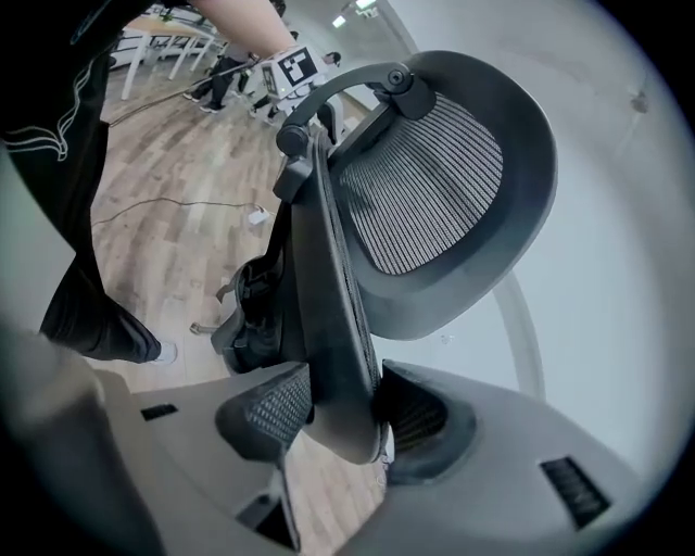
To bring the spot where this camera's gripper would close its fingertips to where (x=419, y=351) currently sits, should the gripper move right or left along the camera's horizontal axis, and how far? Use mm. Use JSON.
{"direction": "right", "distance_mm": 474}

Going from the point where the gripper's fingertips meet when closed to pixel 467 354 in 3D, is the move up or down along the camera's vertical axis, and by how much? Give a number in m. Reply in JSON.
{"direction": "down", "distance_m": 0.412}

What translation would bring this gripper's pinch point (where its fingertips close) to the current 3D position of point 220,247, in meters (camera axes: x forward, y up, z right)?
(0.827, 0.263, -0.833)

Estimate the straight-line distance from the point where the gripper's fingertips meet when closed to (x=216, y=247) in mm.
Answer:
1195

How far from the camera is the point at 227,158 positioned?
3.772 ft

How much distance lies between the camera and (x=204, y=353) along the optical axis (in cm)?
66.4

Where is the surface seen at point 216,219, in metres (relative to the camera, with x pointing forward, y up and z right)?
(0.947, 0.415, -0.918)

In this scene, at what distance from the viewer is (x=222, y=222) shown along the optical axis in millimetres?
980

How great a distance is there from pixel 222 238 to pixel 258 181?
0.840 m

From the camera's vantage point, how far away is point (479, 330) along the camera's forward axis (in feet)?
2.651

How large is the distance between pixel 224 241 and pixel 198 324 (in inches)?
22.58

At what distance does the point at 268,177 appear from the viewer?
1.546 meters

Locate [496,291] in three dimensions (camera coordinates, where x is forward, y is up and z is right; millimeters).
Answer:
(796, -82, 925)

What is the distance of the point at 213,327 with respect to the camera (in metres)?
0.756

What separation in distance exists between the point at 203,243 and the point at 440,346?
163.2 cm

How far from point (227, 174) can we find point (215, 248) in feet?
2.532

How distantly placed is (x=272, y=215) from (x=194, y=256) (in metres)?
0.816

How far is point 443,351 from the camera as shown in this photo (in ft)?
2.894

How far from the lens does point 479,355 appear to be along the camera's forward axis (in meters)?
0.775

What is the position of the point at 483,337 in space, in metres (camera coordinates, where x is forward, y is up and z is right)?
(0.786, -0.356, 0.830)

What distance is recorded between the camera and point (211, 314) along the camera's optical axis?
771 mm

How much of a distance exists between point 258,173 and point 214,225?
0.913 m
